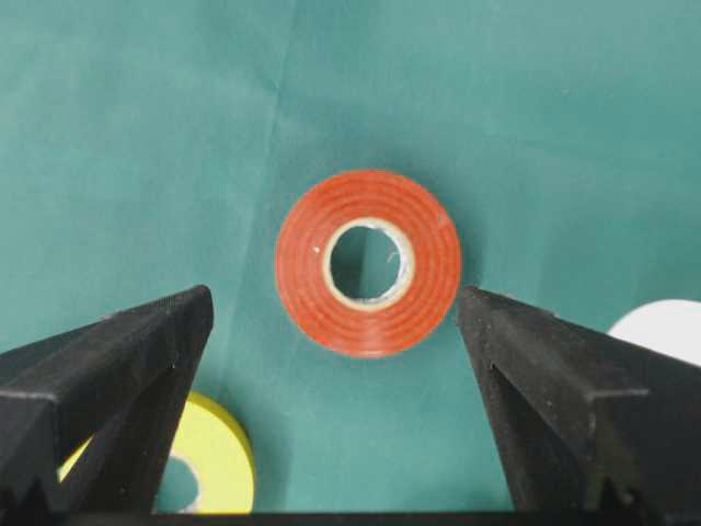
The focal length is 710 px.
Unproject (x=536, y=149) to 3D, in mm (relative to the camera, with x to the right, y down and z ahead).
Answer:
(80, -51, 296)

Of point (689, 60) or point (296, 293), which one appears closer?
point (296, 293)

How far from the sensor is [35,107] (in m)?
0.281

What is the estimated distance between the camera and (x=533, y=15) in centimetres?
29.3

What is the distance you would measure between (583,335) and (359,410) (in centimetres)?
19.6

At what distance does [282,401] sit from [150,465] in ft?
0.577

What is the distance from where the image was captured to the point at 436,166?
0.963 ft

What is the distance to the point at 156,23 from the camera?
28.2cm

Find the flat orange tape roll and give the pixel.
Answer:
(369, 264)

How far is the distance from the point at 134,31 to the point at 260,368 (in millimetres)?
144

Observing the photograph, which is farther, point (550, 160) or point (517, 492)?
point (550, 160)

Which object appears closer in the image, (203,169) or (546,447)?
(546,447)

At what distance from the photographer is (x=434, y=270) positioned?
0.277 meters

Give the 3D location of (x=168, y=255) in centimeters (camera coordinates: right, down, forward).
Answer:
(-7.2, -0.7, 28.8)

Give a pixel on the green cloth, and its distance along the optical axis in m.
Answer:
[133,122], 0.284 m

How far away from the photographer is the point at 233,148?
0.942 feet

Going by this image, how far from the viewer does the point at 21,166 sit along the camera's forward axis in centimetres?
28.2

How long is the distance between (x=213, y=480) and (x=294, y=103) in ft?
0.502

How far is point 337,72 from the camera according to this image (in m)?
0.288
